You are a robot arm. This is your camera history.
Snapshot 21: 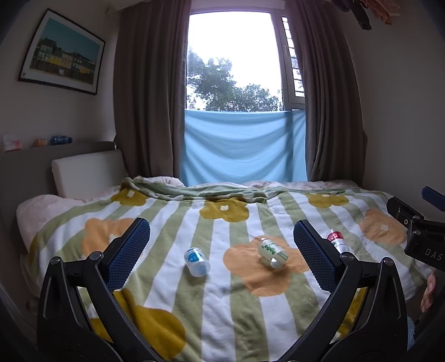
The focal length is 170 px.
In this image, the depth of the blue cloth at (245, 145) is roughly 140.5 cm.
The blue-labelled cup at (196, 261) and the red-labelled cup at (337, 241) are 43.1 cm apart.
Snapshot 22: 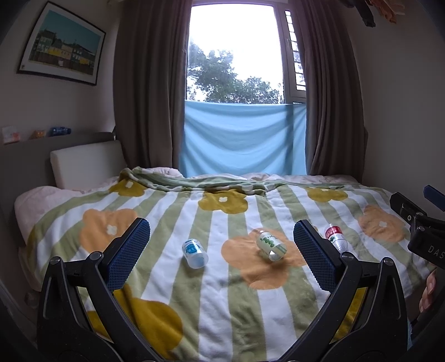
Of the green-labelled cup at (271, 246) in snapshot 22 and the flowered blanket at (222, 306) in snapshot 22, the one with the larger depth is the green-labelled cup.
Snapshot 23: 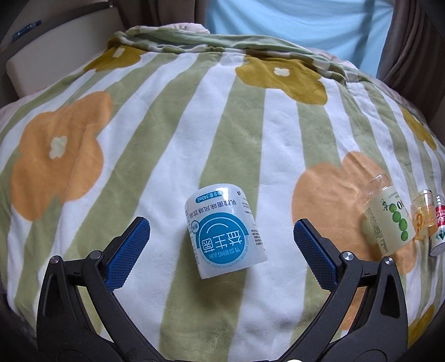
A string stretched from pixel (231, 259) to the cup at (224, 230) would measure 2.3 cm.
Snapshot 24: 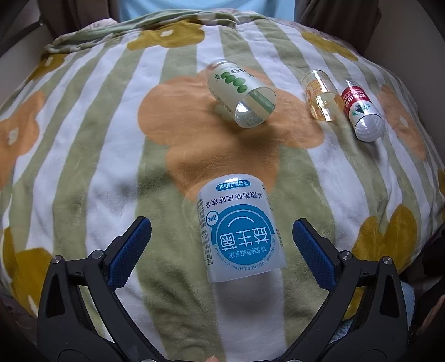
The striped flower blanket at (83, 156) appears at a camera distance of 18.7 cm.
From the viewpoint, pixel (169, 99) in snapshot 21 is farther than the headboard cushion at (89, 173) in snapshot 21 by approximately 32.0 cm.
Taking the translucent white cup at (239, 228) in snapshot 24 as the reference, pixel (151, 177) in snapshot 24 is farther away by 7.7 cm.
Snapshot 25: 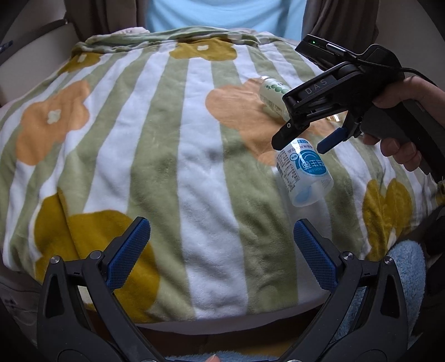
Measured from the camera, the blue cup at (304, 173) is 18.2 cm away.
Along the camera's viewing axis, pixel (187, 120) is 29.8 cm out.
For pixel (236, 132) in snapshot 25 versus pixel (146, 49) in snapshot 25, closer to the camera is pixel (236, 132) in snapshot 25.
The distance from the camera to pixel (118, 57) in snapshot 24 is 32.4 cm.
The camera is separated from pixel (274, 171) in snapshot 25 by 24.9 cm.
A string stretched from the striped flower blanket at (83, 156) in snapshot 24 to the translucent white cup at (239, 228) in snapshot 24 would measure 23.4 cm.
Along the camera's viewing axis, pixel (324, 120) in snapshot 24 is 23.6 cm out.
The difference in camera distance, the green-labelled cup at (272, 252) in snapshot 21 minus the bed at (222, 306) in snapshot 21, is 12.8 cm.
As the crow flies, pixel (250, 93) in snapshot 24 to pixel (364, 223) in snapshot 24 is 21.2 cm.
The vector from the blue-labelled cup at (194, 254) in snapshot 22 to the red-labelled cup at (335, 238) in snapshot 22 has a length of 42.1 cm.
